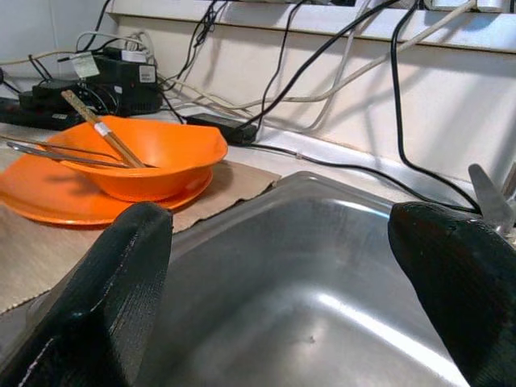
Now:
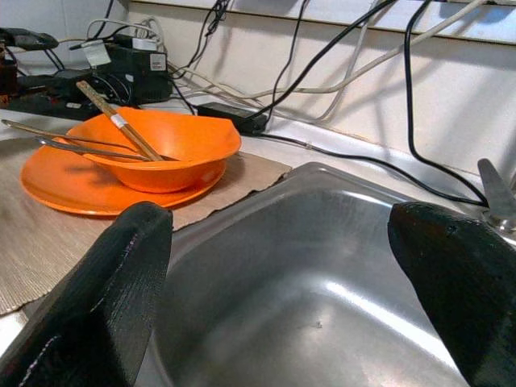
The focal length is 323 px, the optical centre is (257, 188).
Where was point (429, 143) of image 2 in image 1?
[419, 151]
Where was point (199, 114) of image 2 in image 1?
[187, 124]
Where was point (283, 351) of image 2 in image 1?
[274, 368]
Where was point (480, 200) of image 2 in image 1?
[472, 207]
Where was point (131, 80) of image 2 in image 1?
[120, 91]
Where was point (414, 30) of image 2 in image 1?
[399, 38]
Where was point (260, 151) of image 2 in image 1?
[249, 161]
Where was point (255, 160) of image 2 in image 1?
[244, 169]
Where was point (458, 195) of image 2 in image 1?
[450, 202]
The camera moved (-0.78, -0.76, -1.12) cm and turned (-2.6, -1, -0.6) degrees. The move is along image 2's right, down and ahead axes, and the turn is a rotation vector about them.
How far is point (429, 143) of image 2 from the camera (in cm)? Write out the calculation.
Match in image 1: (419, 151)
Lens distortion: small
With the camera's turn undone = (419, 151) rotated by (2.6, 1, 0.6) degrees = (428, 137)
Shift in y = 137 − 143 = -6 px, too small to triangulate
Depth by eye ≈ 48.0 cm
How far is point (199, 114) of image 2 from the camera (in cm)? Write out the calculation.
Match in image 1: (187, 124)
Lens distortion: small
With the camera's turn undone = (187, 124) rotated by (2.6, 1, 0.6) degrees = (193, 108)
Shift in x = 193 − 199 = -6 px, too small to triangulate
Depth by eye ≈ 66.2 cm
